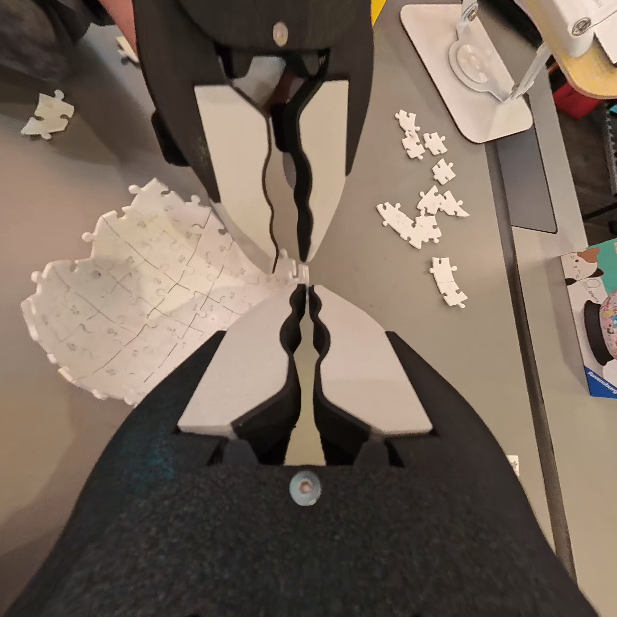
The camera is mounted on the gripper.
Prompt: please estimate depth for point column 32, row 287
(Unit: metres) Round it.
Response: I'd say 0.19 m.

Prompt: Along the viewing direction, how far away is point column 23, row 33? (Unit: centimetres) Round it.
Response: 16 cm or so.

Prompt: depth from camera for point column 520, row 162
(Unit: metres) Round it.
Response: Depth: 0.39 m.

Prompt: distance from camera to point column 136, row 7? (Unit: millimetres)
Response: It's roughly 77 mm from the lens.

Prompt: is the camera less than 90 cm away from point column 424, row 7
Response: Yes

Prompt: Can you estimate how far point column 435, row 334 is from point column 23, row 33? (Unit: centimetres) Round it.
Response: It's about 39 cm.

